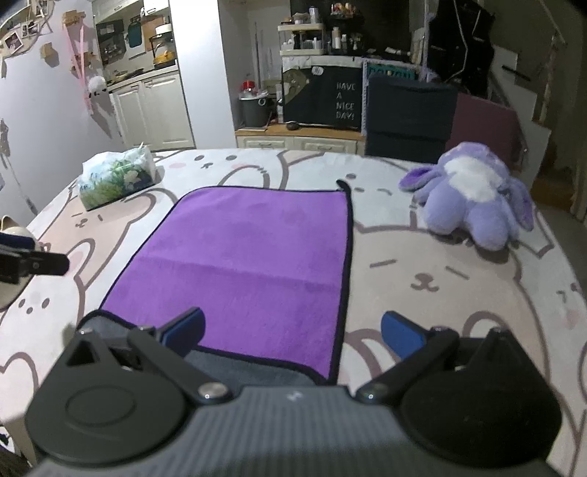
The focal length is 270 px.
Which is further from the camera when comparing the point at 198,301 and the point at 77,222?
the point at 77,222

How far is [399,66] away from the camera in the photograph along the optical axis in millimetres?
1460

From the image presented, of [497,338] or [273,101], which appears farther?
[273,101]

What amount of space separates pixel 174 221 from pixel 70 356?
36.8 centimetres

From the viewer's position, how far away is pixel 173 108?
2053 mm

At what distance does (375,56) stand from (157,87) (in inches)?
73.45

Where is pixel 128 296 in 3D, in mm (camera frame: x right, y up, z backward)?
(-210, -60, -298)

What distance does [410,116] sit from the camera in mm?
953

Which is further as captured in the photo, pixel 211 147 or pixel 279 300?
pixel 211 147

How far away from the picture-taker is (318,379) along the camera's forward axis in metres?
0.215

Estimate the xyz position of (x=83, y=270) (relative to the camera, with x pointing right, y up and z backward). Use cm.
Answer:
(-34.0, -3.5, -34.3)

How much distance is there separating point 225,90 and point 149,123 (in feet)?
3.140

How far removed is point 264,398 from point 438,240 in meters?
0.362

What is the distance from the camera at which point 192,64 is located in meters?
1.707

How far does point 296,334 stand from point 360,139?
6.342 ft

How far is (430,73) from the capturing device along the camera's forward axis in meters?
1.367

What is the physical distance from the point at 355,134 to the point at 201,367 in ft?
6.673

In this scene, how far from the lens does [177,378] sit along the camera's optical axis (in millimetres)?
60

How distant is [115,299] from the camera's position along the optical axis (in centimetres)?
29.5

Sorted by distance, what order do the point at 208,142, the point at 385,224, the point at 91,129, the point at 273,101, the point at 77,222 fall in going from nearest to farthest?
the point at 385,224 → the point at 77,222 → the point at 91,129 → the point at 273,101 → the point at 208,142

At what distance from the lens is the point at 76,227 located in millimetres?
431

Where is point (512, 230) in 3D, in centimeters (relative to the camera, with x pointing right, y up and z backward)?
(31.4, 2.6, -30.0)

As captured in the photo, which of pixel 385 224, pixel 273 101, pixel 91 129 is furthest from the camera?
pixel 273 101
